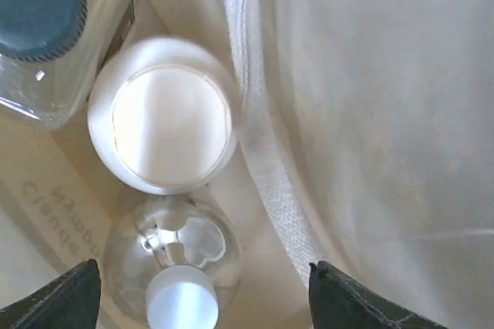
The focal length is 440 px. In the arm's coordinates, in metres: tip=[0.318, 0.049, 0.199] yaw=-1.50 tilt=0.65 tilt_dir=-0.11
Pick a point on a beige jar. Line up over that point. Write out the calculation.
Beige jar: pixel (162, 121)
Spot straight below the gripper: (184, 223)
Gap right in the picture ≈ -0.010 m
Gap up in the picture ≈ 0.050 m
Picture right, in the arm's axes = (cos(yaw), sin(yaw)) = (cos(-1.50), sin(-1.50)) = (0.071, -0.997)
Picture up, in the arm's axes = (-sin(yaw), cos(yaw)) = (0.997, 0.071)
Move = gap right * picture right + gap up * picture up = -0.010 * (0.071, -0.997) + 0.050 * (0.997, 0.071) = (0.049, 0.014) m
Target = tip + move = (0.318, 0.049) + (0.049, 0.014) = (0.367, 0.063) m
Distance to move = sqrt(0.049^2 + 0.014^2) = 0.051 m
Lined up before moving (within 0.02 m)? 0.051 >= 0.02, so no
